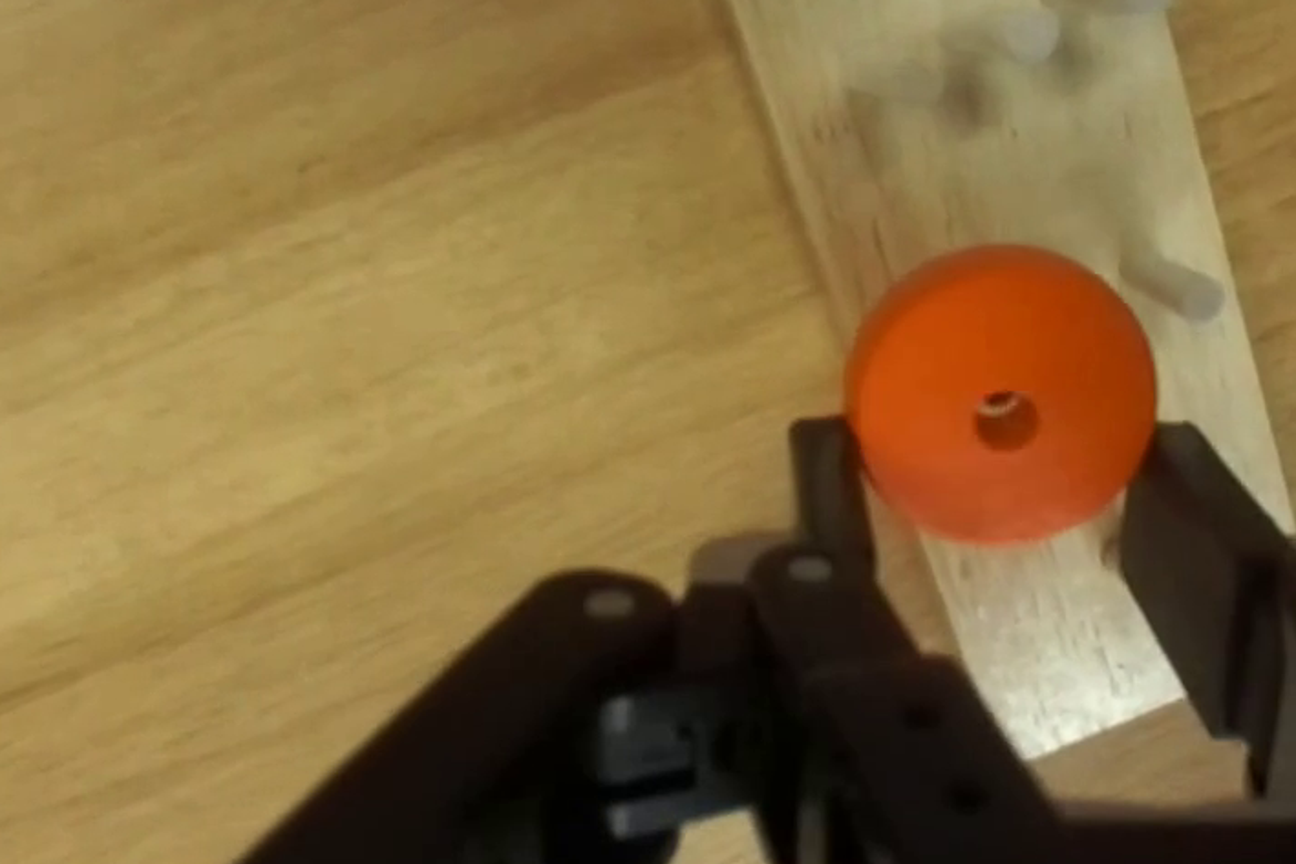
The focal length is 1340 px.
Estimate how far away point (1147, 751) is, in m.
0.224
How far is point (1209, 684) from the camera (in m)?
0.140
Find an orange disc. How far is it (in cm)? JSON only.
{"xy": [1000, 389], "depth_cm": 15.6}
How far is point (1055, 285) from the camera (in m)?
0.154
